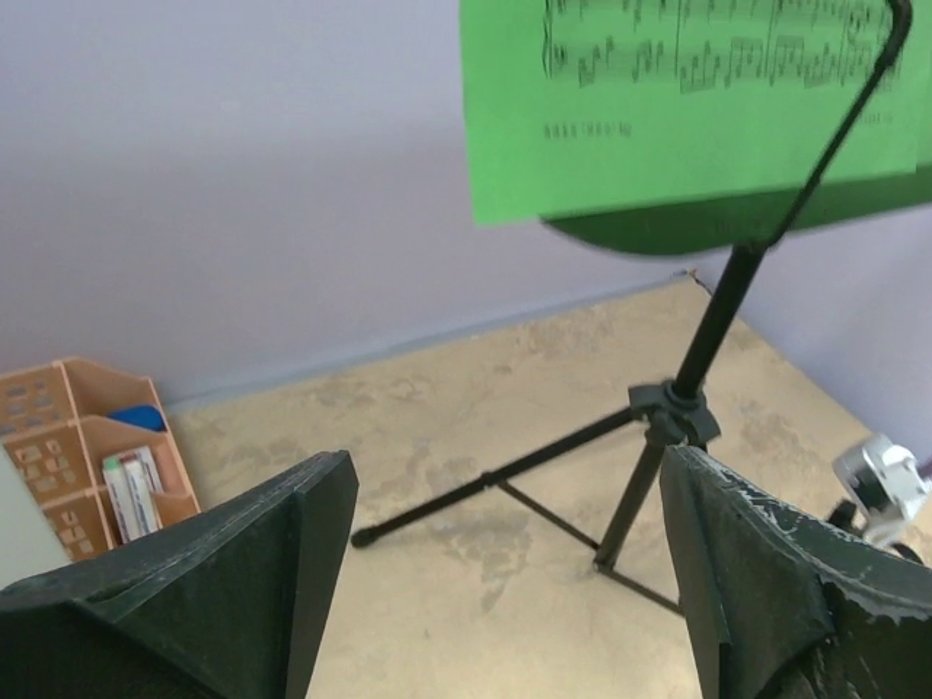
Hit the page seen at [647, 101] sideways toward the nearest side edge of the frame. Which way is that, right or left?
right

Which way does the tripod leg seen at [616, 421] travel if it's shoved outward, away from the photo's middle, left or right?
right

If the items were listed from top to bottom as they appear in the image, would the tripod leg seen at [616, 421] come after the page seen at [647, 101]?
yes

